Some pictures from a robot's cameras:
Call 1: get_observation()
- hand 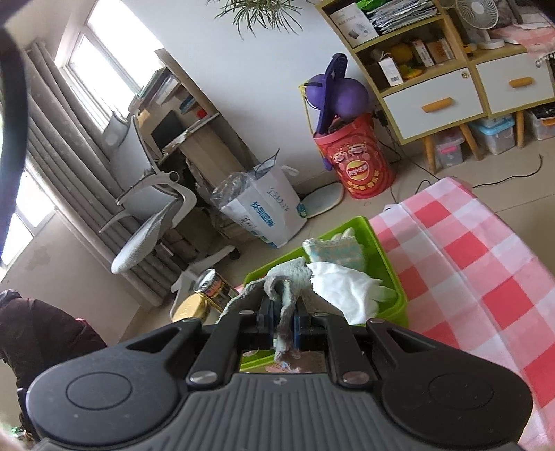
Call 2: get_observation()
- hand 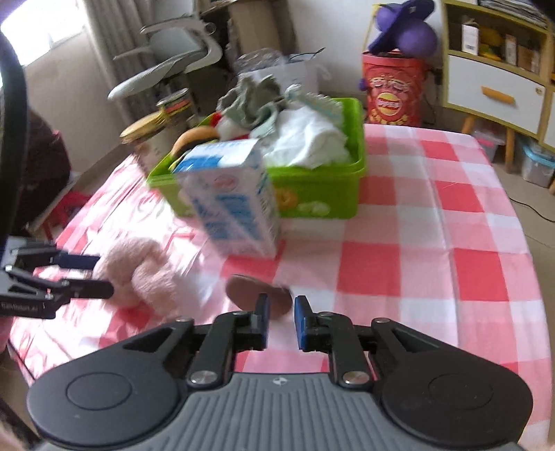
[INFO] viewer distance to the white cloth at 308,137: 0.7 feet
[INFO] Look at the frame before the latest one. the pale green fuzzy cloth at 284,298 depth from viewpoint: 0.4 feet
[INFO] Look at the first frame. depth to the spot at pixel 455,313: 0.8 feet
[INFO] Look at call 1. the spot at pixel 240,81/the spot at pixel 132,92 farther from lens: the spot at pixel 132,92
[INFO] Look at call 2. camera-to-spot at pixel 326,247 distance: 0.8 feet
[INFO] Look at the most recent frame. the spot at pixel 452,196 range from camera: 0.8 feet
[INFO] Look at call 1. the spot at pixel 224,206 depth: 4.0 feet
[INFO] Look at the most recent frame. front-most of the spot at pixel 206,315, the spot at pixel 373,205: the spot at pixel 206,315
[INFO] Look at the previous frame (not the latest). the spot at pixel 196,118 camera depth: 4.6 feet
